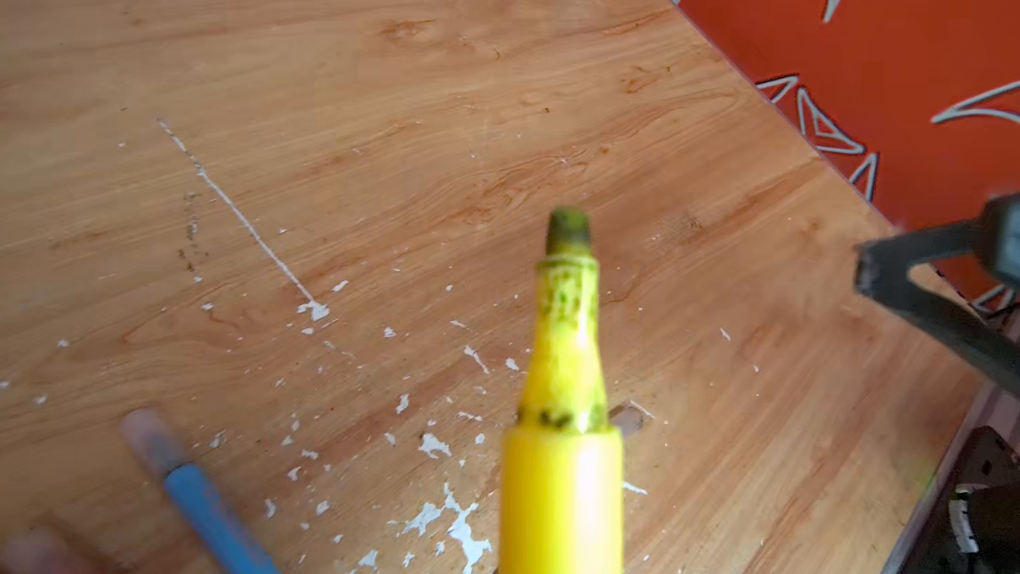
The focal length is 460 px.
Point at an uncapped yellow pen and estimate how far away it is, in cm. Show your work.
Position in the image: (558, 501)
Opposite edges: (502, 480), (623, 480)
Size in the image = 623 - 502 = 121 px
Real size ~ 1.4 cm
Depth = focal length * real size / size in the image = 460 * 1.4 / 121 = 5.3 cm
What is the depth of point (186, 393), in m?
0.245
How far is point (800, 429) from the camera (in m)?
0.349
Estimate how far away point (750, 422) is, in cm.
33.9
